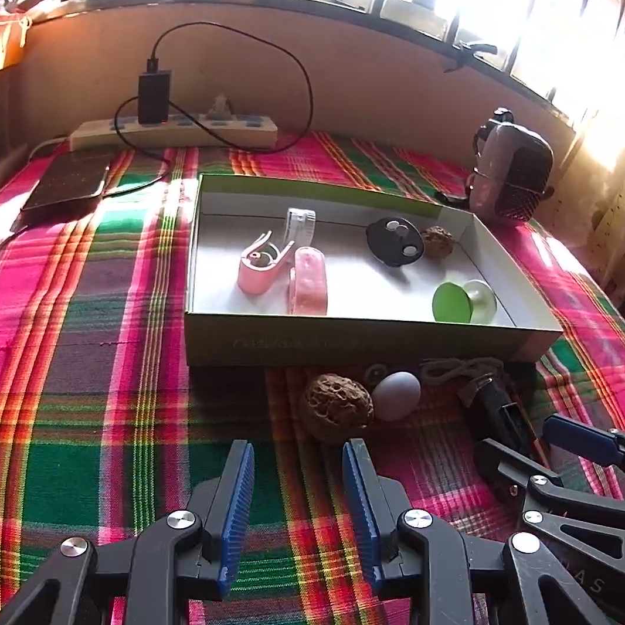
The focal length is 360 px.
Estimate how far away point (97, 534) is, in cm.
11.2
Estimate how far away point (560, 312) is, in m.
0.28
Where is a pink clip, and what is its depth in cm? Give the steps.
Position in the image: (308, 296)
Endpoints: (289, 281), (326, 281)
Apparent span = 326 - 289 = 37 px
Real span: about 2.0 cm
Depth = focal length * real span / apparent span = 360 * 2.0 / 37 = 19.5 cm
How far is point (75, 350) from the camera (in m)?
0.16
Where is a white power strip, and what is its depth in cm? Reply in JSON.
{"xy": [243, 130], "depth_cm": 35.9}
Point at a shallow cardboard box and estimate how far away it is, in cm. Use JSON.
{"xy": [230, 336], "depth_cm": 15.4}
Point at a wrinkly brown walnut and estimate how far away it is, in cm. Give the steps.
Position in the image: (337, 410)
Endpoints: (303, 394), (368, 425)
Apparent span = sqrt((368 - 303)^2 + (425 - 394)^2) = 72 px
Real span: about 2.9 cm
Depth = focal length * real span / apparent span = 360 * 2.9 / 72 = 14.5 cm
